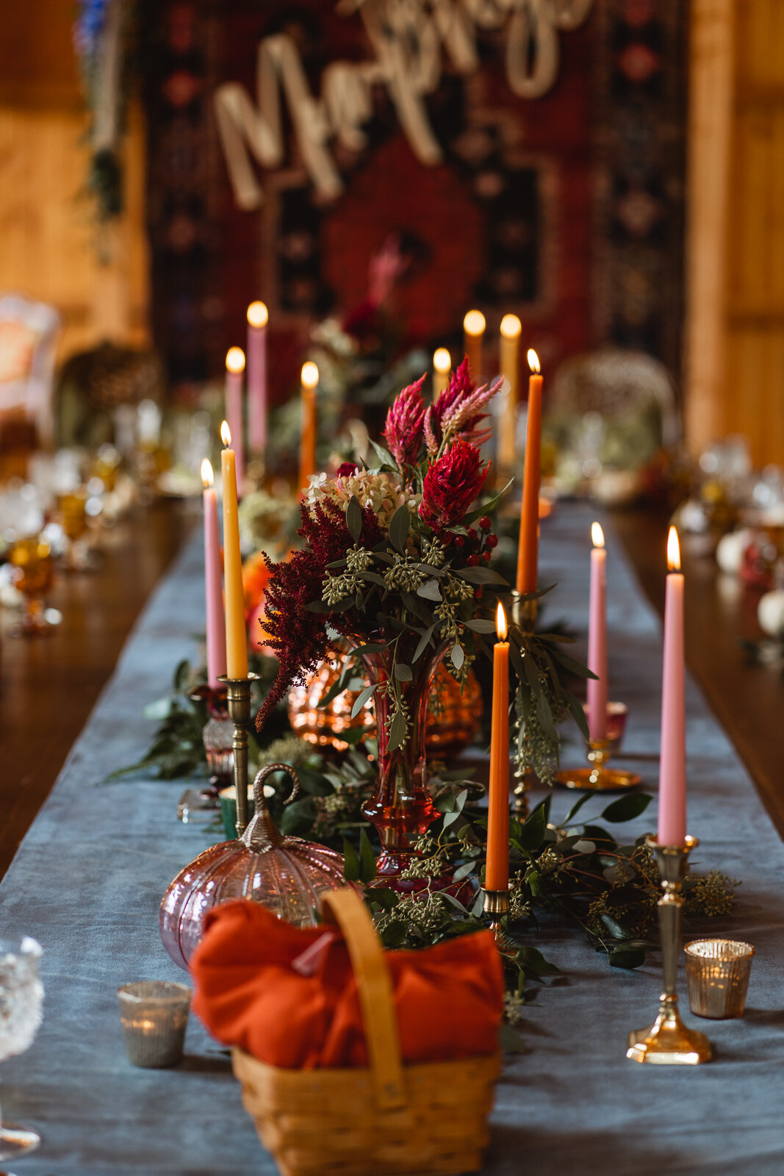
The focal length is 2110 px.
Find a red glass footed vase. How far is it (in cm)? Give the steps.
Location: (401, 768)
Edges: (382, 634), (399, 888)
Span in the image = √((399 - 382)² + (888 - 634)²) = 255 px
Physical span ≈ 23.2 cm
Distance from the camera = focal length · physical span / span in the image = 2110 · 23.2 / 255 = 192.0 cm
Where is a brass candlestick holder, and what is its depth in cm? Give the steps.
Location: (669, 1019)
Edges: (669, 1063), (671, 847)
Span in the image = √((671 - 669)² + (1063 - 847)²) = 216 px
Physical span ≈ 16.8 cm
Distance from the camera = focal length · physical span / span in the image = 2110 · 16.8 / 216 = 164.1 cm
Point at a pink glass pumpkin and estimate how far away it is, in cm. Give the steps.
Location: (250, 876)
Edges: (161, 926), (323, 846)
Span in the image = √((323 - 161)² + (926 - 846)²) = 181 px
Physical span ≈ 15.0 cm
Distance from the camera = focal length · physical span / span in the image = 2110 · 15.0 / 181 = 174.9 cm
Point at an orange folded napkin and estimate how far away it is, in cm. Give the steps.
Location: (322, 999)
Edges: (193, 976), (501, 1009)
Span in the image = √((501 - 193)² + (1009 - 976)²) = 310 px
Physical span ≈ 22.1 cm
Distance from the camera = focal length · physical span / span in the image = 2110 · 22.1 / 310 = 150.4 cm
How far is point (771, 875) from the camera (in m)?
2.053
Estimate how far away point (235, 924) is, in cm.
157.1
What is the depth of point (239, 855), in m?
1.763
